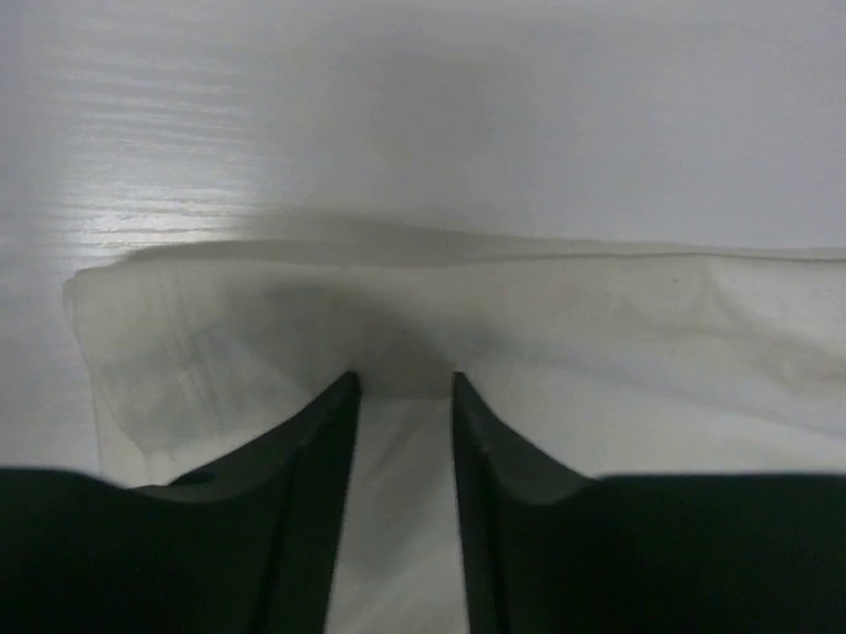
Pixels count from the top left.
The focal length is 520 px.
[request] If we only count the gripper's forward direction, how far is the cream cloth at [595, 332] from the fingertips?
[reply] 17 mm
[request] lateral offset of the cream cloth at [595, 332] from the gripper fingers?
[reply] right: 59 mm
